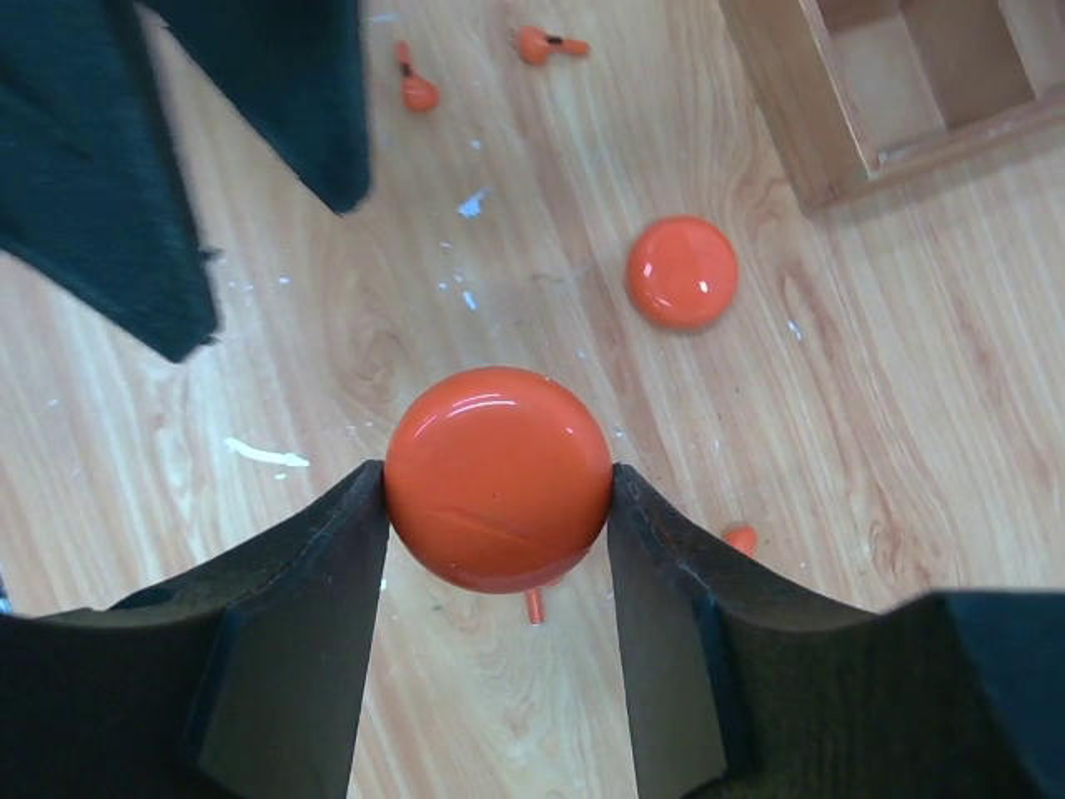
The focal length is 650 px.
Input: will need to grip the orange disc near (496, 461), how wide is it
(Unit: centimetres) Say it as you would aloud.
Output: Five centimetres
